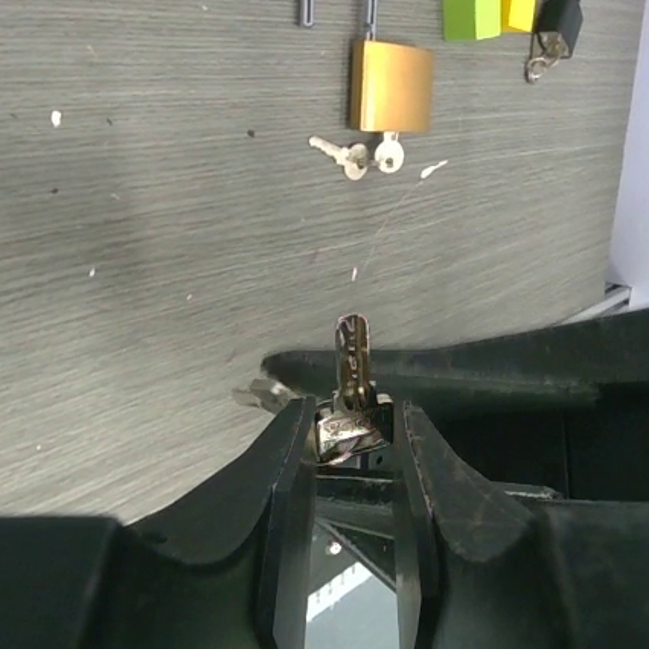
Which way — right or left — should the gripper move to back off from the brass padlock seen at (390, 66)?
left

From the gripper's fingertips, is the key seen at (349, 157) farther than 12 cm away in a straight line?
Yes

Looking at this image, if the gripper moves 20 cm forward, will the fingertips travel beyond the brass padlock?
No

